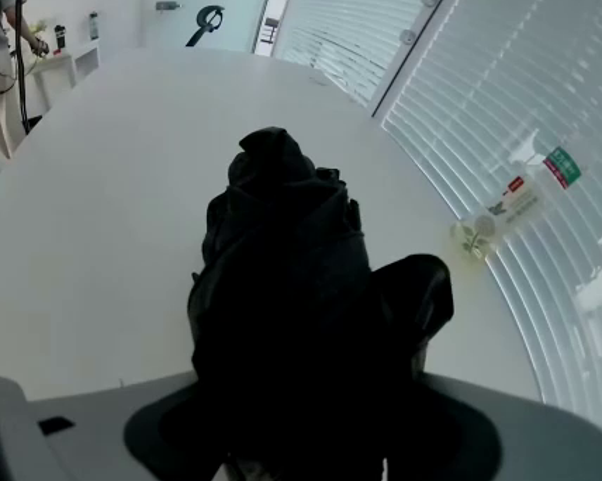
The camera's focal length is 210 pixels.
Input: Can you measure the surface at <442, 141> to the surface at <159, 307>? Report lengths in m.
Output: About 0.463 metres.
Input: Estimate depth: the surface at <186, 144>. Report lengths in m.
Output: About 0.237 metres.
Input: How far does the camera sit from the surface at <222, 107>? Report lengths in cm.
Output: About 31.1 centimetres.
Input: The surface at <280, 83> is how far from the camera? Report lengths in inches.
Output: About 17.3 inches.
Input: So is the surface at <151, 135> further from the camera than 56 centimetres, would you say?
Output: No.
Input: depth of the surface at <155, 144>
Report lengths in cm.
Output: About 22.6 centimetres.
